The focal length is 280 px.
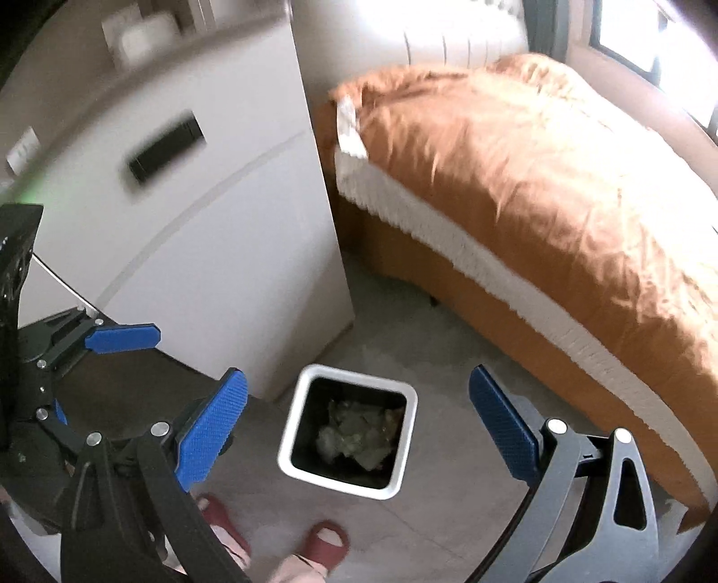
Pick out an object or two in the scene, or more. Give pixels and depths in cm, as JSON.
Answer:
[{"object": "white cabinet", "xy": [215, 215], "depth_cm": 26.9}, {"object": "bin", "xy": [292, 428], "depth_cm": 42.8}, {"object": "orange cover", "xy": [538, 179], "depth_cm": 37.1}]

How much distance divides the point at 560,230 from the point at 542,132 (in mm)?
327

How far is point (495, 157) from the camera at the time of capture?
0.398 meters

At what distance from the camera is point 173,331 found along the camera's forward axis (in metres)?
0.301

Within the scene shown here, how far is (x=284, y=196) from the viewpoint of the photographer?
1.088ft

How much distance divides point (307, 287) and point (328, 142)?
0.278 meters

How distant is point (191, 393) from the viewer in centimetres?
72.4

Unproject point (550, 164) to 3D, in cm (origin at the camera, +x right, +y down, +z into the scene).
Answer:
(37.0, -25.0, 39.1)

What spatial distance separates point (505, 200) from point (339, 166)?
307mm

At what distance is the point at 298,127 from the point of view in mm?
278

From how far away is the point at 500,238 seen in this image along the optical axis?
38.1 centimetres

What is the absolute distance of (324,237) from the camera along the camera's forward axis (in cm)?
45.0

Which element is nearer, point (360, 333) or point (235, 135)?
point (235, 135)

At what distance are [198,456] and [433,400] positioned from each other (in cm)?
72.9

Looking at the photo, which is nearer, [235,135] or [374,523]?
[235,135]

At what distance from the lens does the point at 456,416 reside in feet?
2.199

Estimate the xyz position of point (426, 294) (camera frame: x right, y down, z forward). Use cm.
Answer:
(22.0, -0.2, 87.1)
